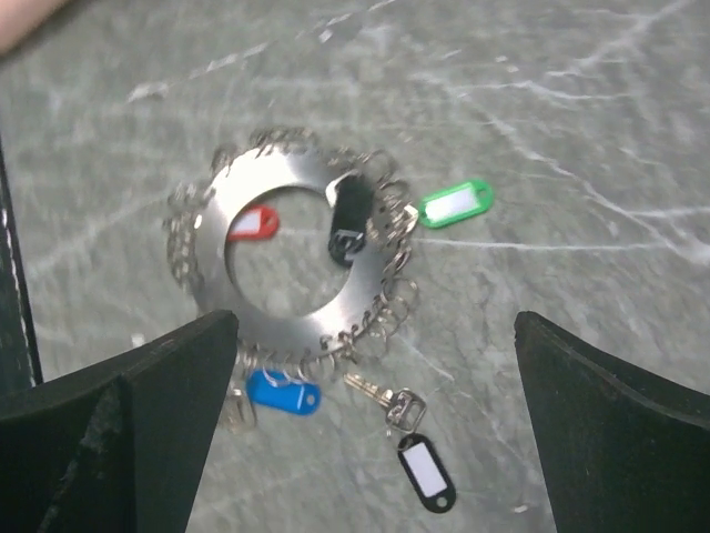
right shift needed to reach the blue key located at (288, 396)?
No.

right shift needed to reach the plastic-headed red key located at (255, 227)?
No.

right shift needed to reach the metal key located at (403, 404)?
Yes.

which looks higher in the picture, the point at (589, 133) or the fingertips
The point at (589, 133).

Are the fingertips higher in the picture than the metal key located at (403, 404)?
Yes.

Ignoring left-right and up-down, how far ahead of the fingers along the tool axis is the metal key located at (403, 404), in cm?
About 4.2cm.

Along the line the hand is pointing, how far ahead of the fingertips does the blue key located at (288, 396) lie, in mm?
About 48mm.

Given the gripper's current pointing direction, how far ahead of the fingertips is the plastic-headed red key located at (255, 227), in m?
About 0.141m.

